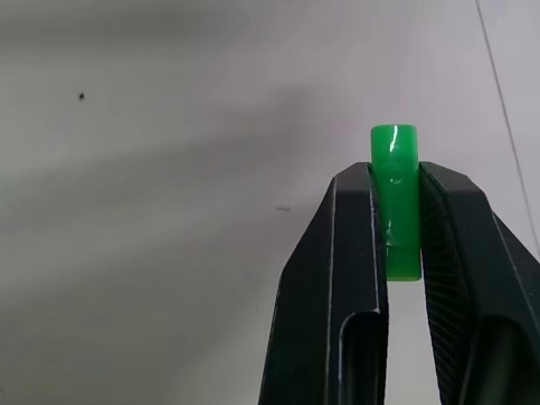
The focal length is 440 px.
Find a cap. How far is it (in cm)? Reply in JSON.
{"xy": [395, 173], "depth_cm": 9.3}
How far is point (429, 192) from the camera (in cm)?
8.2
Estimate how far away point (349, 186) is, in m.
0.081
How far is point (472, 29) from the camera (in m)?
0.290
